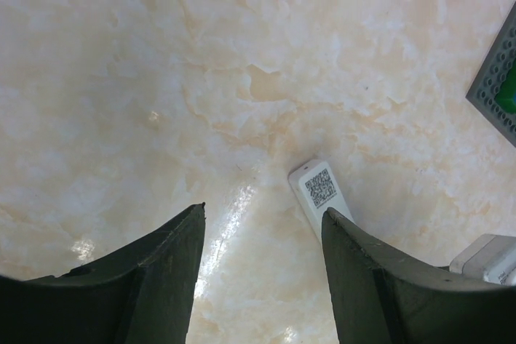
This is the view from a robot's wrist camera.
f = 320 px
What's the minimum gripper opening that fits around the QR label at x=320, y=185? 0.025m
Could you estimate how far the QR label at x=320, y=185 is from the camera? 0.292m
